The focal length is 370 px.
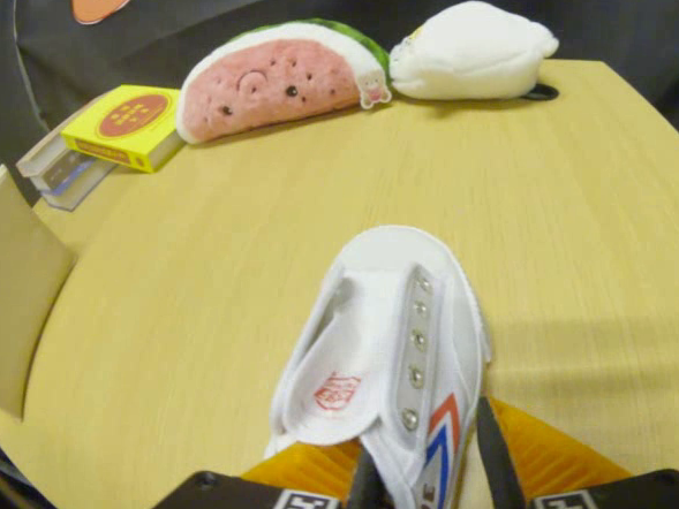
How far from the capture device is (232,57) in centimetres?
37.9

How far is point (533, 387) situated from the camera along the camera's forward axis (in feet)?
0.478

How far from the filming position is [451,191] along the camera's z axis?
0.892ft

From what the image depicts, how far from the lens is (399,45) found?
1.230 feet

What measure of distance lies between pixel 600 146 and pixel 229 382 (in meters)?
0.368

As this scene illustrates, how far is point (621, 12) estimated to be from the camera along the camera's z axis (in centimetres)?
37.2

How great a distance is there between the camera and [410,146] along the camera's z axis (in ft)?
1.113

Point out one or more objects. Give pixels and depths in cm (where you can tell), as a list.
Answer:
- watermelon-slice plush (273, 81): 38.6 cm
- wooden table (619, 279): 16.8 cm
- white plush (475, 52): 29.8 cm
- yellow box (133, 123)
- white canvas shoe (389, 336)

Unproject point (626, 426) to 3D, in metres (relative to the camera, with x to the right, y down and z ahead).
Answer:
(0.119, 0.094, 0.111)

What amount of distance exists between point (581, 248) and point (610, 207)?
0.056 metres

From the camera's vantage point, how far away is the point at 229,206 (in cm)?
34.9

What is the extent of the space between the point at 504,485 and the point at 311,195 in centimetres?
28.8

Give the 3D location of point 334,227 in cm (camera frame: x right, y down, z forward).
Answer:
(-0.4, -2.3, 27.8)

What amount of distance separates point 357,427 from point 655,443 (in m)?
0.134

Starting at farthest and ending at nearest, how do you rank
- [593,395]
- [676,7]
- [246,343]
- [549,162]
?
[676,7]
[549,162]
[246,343]
[593,395]

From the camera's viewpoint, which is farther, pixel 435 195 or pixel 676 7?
pixel 676 7

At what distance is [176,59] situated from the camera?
0.645 metres
